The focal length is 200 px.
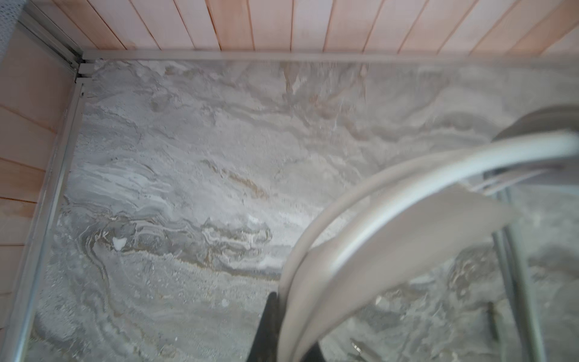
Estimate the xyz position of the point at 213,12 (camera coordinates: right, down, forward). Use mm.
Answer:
(-115, -268, 334)

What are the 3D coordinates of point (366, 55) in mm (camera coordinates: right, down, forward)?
(157, -231, 381)

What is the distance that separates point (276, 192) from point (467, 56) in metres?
0.436

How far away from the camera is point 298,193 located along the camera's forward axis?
0.318 m

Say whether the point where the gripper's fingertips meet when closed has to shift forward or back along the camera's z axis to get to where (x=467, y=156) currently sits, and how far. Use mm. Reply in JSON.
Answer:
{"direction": "back", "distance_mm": 36}

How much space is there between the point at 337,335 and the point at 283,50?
1.498 feet

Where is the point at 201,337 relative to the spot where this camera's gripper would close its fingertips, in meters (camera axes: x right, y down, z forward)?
(-0.111, 0.141, 0.183)

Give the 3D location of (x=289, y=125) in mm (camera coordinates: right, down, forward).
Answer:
(9, -96, 342)

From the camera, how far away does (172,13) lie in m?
0.337

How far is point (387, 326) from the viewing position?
0.280m

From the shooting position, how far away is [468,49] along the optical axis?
39.3cm

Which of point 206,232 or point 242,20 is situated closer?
point 206,232

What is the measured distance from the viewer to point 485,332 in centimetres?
27.9

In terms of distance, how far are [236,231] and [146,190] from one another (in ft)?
0.513

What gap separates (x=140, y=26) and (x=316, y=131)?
0.353m

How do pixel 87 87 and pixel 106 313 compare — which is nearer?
pixel 106 313

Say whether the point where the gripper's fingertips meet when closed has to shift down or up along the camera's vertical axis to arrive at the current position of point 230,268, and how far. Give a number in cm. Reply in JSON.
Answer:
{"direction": "down", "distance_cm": 6.0}

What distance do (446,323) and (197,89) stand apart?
0.511 m

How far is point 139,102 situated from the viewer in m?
0.352

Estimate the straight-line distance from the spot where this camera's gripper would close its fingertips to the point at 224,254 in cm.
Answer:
22.7

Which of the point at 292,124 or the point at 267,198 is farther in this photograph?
the point at 292,124

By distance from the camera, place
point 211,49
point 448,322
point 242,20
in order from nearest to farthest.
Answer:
1. point 448,322
2. point 242,20
3. point 211,49

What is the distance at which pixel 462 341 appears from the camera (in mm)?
277

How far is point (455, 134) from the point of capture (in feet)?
1.114

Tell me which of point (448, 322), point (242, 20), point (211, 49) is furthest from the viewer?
point (211, 49)

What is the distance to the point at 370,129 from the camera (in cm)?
34.1

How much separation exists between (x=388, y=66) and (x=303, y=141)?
0.688ft
